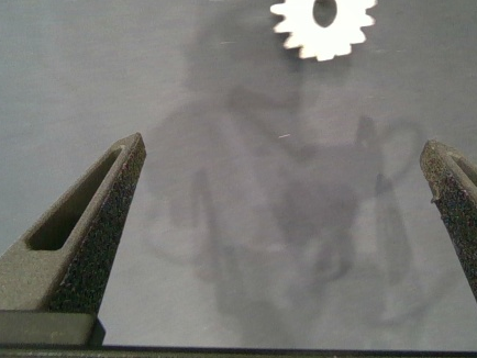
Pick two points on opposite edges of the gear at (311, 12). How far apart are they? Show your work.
True size: about 4.3 cm
Endpoints: (272, 12), (365, 12)
Apparent size = 365 - 272 = 93 px
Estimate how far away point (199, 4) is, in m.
0.174
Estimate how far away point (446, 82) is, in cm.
19.1
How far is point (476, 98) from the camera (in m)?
0.194
